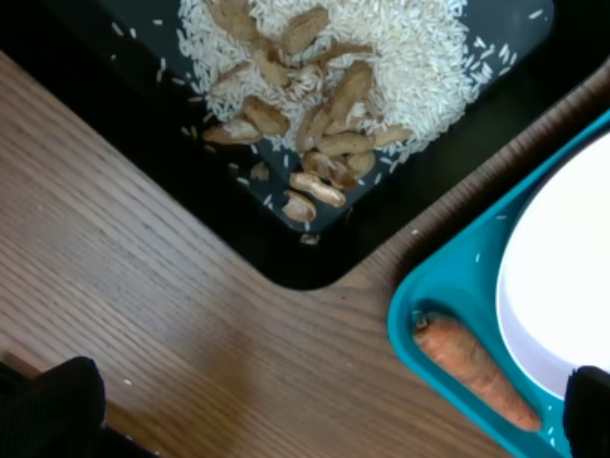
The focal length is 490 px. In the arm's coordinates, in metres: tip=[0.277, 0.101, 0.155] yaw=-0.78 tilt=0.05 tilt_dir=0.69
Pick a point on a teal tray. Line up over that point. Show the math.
Teal tray: at (530, 181)
Going straight down, the gripper lands at: (333, 160)
Offset right in the image ≈ 0.095 m
Offset up in the image ≈ -0.009 m
Image right, in the arm's axes = (cos(yaw), sin(yaw)) = (cos(-0.78), sin(-0.78)) = (0.711, -0.703)
Image up, in the arm's axes = (-sin(yaw), cos(yaw)) = (0.703, 0.711)
Move = offset right × image right + offset up × image up = 0.095 × (0.711, -0.703) + (-0.009) × (0.703, 0.711) = (0.061, -0.073) m
New position = tip + move = (0.277, 0.101) + (0.061, -0.073) = (0.338, 0.028) m
Length of the move = √(0.061² + (-0.073)²) = 0.095 m
Lined up to begin with (within 0.02 m)? 0.095 ≥ 0.02, so no
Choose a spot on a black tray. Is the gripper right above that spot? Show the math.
Black tray: at (96, 78)
Going straight down, the gripper lands at: (333, 160)
Offset right in the image ≈ -0.107 m
Offset up in the image ≈ 0.037 m
Image right, in the arm's axes = (cos(yaw), sin(yaw)) = (cos(-0.78), sin(-0.78)) = (0.711, -0.703)
Image up, in the arm's axes = (-sin(yaw), cos(yaw)) = (0.703, 0.711)
Move = offset right × image right + offset up × image up = -0.107 × (0.711, -0.703) + 0.037 × (0.703, 0.711) = (-0.050, 0.102) m
New position = tip + move = (0.277, 0.101) + (-0.050, 0.102) = (0.227, 0.203) m
Length of the move = √((-0.050)² + 0.102²) = 0.114 m
Lined up (within 0.02 m)? 0.114 ≥ 0.02, so no
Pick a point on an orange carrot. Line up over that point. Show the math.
Orange carrot: at (476, 376)
Going straight down, the gripper lands at: (333, 160)
Offset right in the image ≈ 0.080 m
Offset up in the image ≈ -0.121 m
Image right, in the arm's axes = (cos(yaw), sin(yaw)) = (cos(-0.78), sin(-0.78)) = (0.711, -0.703)
Image up, in the arm's axes = (-sin(yaw), cos(yaw)) = (0.703, 0.711)
Move = offset right × image right + offset up × image up = 0.080 × (0.711, -0.703) + (-0.121) × (0.703, 0.711) = (-0.028, -0.142) m
New position = tip + move = (0.277, 0.101) + (-0.028, -0.142) = (0.249, -0.041) m
Length of the move = √((-0.028)² + (-0.142)²) = 0.145 m
Lined up to begin with (within 0.02 m)? 0.145 ≥ 0.02, so no
